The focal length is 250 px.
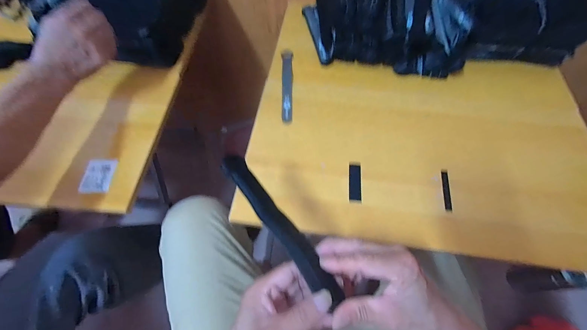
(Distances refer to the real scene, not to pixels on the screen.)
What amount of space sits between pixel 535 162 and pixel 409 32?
338mm

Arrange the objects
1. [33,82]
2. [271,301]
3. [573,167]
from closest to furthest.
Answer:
[271,301] < [33,82] < [573,167]

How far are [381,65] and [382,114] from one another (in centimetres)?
13.4

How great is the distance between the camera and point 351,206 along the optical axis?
394mm

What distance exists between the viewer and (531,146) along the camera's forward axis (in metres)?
0.48

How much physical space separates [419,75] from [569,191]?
0.33 meters

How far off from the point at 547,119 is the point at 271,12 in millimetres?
674

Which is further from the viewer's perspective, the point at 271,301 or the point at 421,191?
the point at 421,191

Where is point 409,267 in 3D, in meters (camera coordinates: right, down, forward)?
(0.110, 0.096, 0.238)

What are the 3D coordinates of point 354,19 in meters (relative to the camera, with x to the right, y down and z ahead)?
(0.119, -0.284, 0.492)

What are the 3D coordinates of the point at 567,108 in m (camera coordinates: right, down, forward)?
(0.505, -0.105, 0.466)

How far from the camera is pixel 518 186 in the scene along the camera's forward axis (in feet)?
1.60

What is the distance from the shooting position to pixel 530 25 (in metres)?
0.49

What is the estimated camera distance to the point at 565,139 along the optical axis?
0.45 m

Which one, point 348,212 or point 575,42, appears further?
point 575,42

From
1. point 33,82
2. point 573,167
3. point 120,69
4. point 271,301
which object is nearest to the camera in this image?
point 271,301

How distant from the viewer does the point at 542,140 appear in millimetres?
470

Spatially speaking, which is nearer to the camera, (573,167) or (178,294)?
(178,294)

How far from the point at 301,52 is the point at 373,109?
0.689ft

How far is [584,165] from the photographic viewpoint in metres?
0.43

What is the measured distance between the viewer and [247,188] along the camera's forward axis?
279mm

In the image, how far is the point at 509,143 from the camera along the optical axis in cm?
50.1

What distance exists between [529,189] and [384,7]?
17.61 inches
